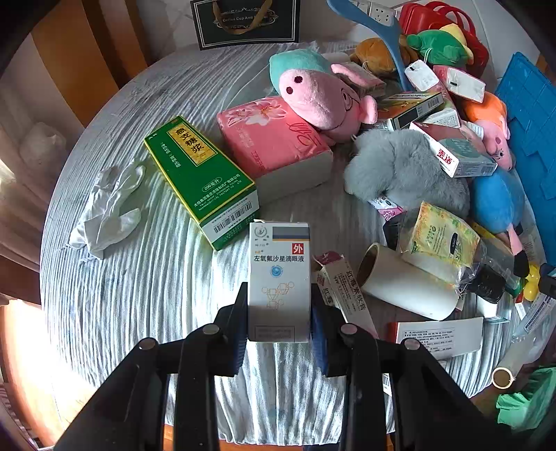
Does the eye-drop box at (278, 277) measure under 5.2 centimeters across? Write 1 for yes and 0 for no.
1
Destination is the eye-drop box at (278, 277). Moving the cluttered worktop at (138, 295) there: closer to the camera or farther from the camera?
Closer
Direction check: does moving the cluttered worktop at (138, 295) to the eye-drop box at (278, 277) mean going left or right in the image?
Right
